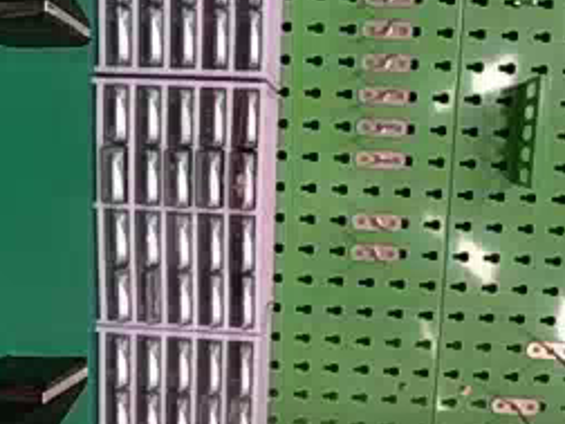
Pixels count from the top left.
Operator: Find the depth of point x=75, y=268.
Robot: 622 mm
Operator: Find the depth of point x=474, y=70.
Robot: 734 mm
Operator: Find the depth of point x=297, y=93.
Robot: 758 mm
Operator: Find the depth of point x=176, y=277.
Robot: 657 mm
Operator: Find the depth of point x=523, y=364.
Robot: 774 mm
